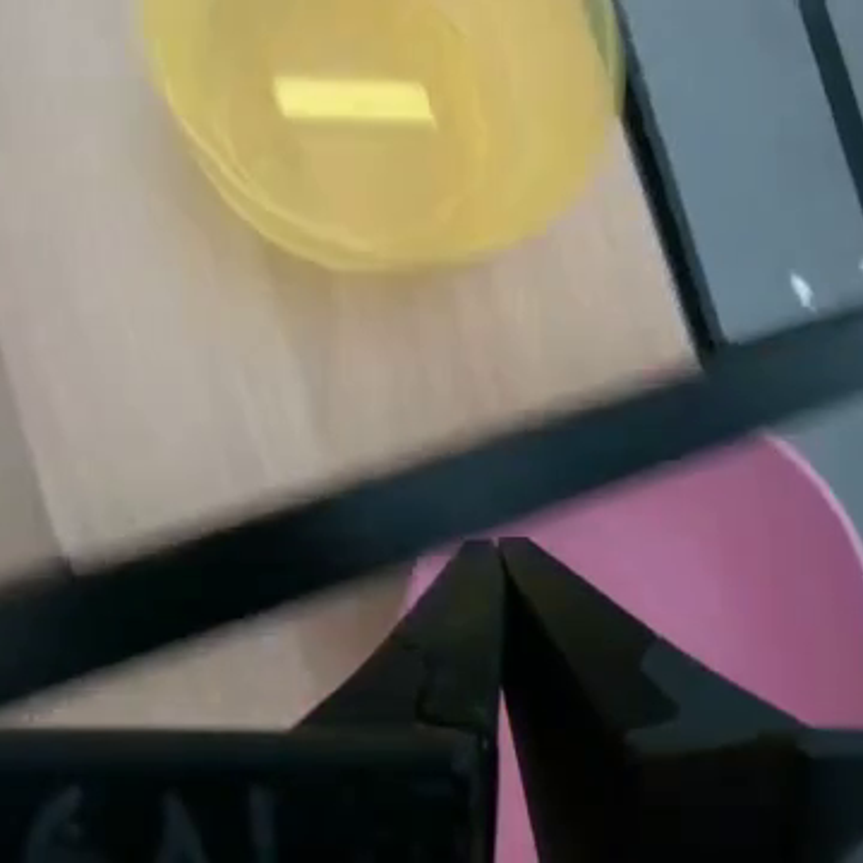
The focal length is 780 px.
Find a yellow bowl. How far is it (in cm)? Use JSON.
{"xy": [399, 121], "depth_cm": 22.2}
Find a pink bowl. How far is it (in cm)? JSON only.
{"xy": [713, 542], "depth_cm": 24.6}
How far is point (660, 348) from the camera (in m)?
0.247
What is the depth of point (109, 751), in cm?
3.5
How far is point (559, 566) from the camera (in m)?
0.094
